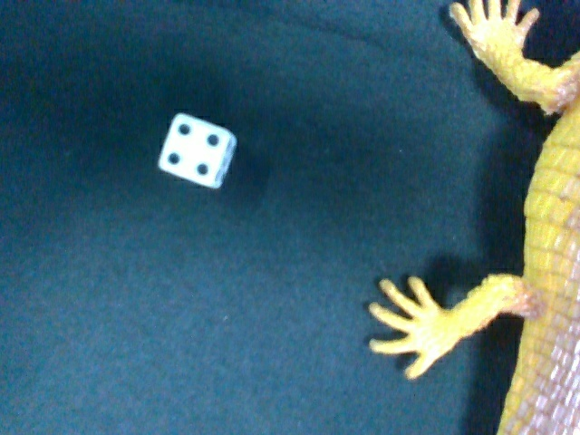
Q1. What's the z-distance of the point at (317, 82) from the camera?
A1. 16.3 centimeters

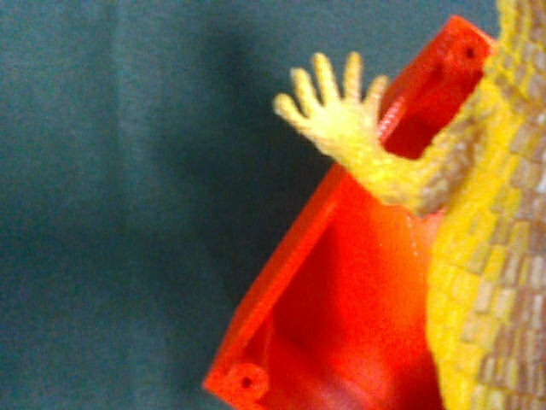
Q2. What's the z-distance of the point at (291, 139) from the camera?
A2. 19.8 centimeters

